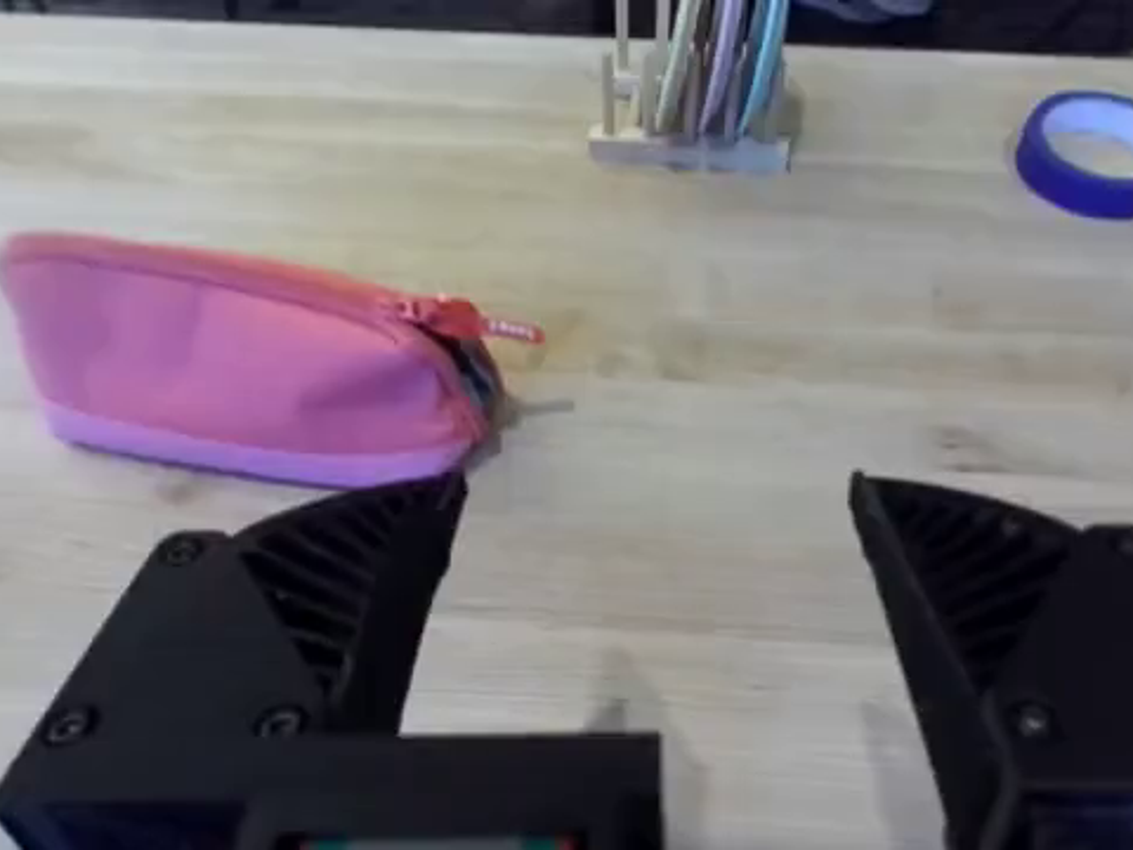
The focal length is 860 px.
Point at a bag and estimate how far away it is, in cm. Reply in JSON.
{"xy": [239, 367], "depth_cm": 38.4}
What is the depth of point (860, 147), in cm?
56.4
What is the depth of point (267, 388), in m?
0.383
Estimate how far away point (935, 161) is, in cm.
55.5
